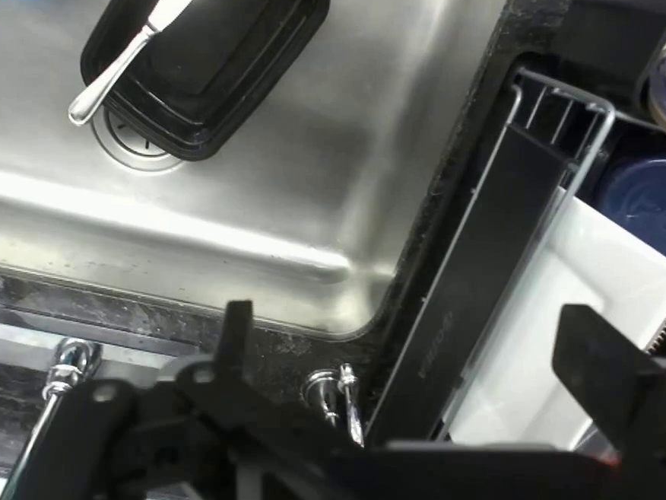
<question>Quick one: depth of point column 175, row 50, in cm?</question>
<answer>Estimated at 54.2 cm.</answer>
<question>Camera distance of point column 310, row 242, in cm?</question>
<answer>The depth is 64.9 cm.</answer>
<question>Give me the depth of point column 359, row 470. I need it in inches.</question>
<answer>3.2 in or so.</answer>
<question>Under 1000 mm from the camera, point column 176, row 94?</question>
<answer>Yes.</answer>
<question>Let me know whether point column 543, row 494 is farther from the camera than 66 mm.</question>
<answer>Yes.</answer>
